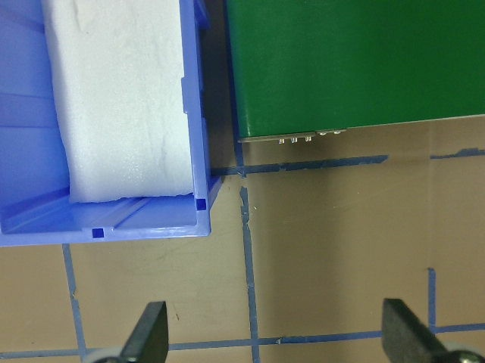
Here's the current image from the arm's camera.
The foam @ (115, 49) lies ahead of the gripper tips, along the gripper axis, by 253 mm.
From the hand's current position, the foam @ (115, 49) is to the left.
